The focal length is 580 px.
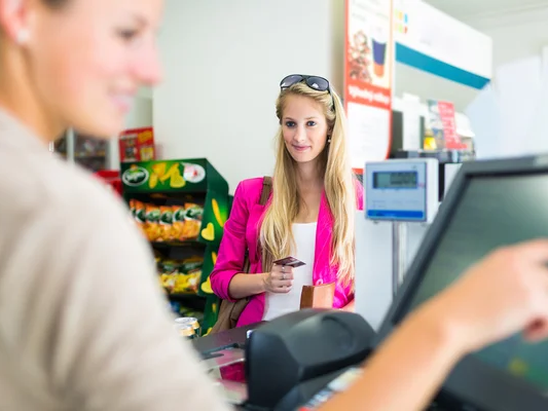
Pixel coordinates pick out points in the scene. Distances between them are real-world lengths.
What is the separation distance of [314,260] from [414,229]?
1.13 metres

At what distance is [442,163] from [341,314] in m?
0.45

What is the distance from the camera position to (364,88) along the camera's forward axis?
14.6 feet

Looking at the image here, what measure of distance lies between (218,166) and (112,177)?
45.7 inches

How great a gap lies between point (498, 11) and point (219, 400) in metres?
8.69

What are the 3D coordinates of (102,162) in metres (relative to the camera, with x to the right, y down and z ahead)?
(-1.86, -0.46, 6.34)

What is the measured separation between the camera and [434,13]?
18.2ft

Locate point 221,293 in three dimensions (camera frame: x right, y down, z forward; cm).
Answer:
(-23, 39, 257)

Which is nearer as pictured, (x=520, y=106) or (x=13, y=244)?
(x=13, y=244)

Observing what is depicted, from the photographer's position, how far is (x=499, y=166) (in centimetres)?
88

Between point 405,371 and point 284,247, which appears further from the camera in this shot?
point 284,247

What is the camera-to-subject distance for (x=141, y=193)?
524cm

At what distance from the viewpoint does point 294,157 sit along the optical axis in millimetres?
2702

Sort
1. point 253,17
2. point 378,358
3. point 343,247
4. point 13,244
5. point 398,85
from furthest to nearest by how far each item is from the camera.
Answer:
point 398,85
point 253,17
point 343,247
point 378,358
point 13,244

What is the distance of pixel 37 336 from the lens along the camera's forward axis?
0.51 m

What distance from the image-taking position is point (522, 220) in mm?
794

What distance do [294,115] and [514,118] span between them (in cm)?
173

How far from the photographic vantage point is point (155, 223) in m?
4.98

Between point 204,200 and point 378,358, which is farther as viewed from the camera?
point 204,200

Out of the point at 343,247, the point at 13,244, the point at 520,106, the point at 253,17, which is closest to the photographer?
the point at 13,244

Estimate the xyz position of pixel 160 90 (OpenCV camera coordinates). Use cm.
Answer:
(-101, -102, 521)

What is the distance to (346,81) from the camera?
4.23 m
